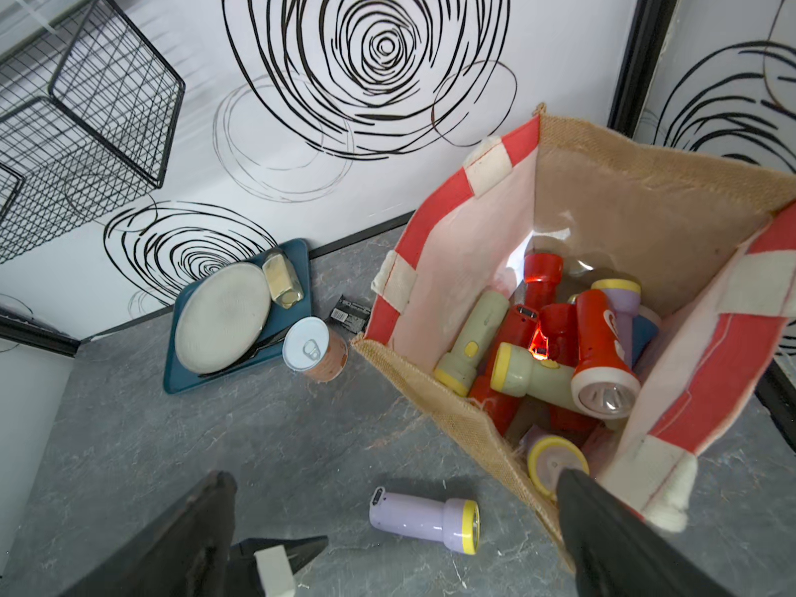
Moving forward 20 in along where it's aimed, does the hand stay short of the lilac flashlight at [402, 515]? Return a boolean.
False

